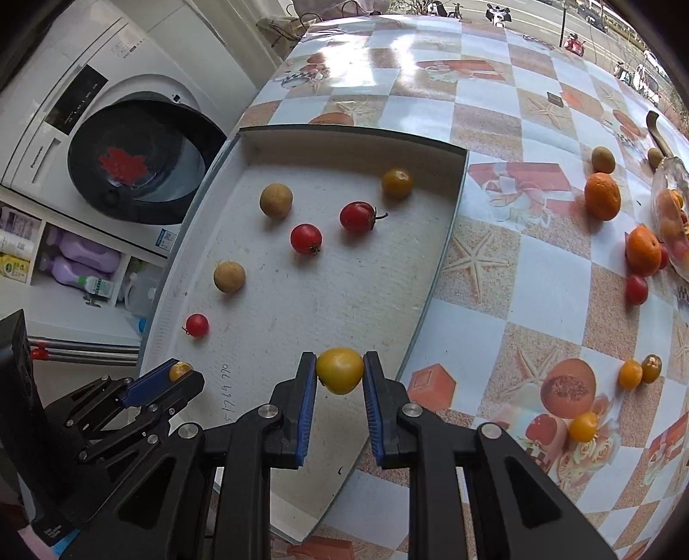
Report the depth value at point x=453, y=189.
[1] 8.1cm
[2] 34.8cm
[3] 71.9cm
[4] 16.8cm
4
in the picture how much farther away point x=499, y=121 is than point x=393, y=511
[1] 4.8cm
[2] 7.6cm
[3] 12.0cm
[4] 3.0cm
4
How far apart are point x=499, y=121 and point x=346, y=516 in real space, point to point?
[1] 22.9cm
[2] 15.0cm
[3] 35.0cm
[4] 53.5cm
3
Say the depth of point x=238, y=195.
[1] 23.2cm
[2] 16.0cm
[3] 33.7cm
1
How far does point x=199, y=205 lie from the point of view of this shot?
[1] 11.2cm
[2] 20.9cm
2
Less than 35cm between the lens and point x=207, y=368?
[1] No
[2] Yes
2
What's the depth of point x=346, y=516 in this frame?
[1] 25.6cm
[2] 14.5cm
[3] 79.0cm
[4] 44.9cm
2
